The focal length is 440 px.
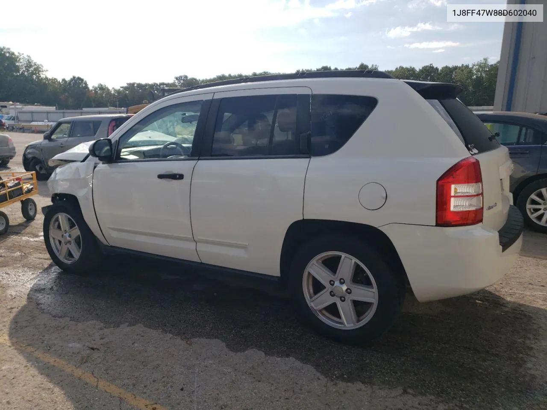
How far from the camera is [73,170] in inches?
183

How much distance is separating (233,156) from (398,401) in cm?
212

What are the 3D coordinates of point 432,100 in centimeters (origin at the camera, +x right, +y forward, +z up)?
(112, 312, 74)

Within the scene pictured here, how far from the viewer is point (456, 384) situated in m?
2.77

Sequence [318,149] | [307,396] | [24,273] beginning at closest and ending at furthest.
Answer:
[307,396] < [318,149] < [24,273]

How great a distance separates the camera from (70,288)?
4480 millimetres

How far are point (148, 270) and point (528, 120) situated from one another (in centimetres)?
561

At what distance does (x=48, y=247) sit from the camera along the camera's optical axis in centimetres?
493

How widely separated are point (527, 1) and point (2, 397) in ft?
45.8

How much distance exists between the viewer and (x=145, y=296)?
14.0 ft

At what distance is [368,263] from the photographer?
3031 millimetres

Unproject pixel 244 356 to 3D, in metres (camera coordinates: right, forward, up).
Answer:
(-0.21, 3.14, -1.08)

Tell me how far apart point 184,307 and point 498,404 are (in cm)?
256

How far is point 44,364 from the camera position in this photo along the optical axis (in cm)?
309

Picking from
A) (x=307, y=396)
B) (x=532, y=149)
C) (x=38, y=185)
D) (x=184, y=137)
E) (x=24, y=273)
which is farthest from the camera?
(x=38, y=185)

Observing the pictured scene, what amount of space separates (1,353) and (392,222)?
9.73 feet

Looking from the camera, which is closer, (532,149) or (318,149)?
(318,149)

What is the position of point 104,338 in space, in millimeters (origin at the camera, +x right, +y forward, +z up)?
(-1308, 3434, -1040)

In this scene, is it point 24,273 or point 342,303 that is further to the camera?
point 24,273

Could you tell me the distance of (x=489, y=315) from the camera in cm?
373

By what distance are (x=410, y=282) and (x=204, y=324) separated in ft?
5.59

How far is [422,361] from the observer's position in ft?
10.00
